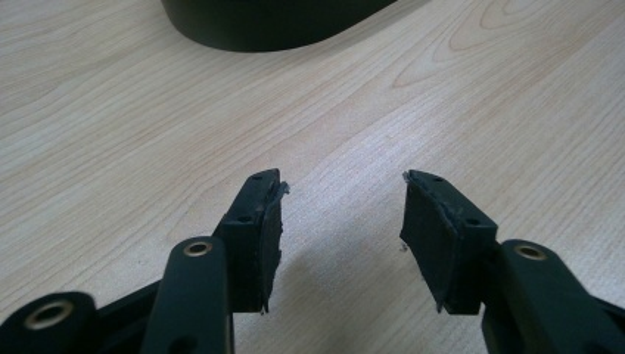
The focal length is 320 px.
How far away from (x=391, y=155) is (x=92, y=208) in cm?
13.1

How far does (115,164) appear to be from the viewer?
148mm

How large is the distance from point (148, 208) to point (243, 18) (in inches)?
4.30

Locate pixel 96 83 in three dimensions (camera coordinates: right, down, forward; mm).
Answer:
(-123, -54, 181)

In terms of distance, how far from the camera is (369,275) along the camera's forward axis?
0.374 ft

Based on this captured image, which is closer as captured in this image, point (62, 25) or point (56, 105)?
point (56, 105)

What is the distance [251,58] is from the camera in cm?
18.5

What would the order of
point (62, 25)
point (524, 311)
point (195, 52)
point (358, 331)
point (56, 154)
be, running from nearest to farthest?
point (524, 311) < point (358, 331) < point (56, 154) < point (195, 52) < point (62, 25)

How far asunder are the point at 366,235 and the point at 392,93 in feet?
0.257

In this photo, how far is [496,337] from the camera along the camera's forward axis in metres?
0.065

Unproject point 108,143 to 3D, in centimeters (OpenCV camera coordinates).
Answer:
(-10.0, -1.6, 15.6)

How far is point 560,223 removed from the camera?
120 millimetres

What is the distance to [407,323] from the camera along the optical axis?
105mm

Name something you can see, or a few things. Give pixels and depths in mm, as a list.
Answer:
- tray (258, 22): 172 mm

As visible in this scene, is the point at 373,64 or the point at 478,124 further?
the point at 373,64

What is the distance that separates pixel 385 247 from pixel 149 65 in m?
0.168

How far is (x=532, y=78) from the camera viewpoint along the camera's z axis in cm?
16.2

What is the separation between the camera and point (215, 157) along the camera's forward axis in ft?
0.483
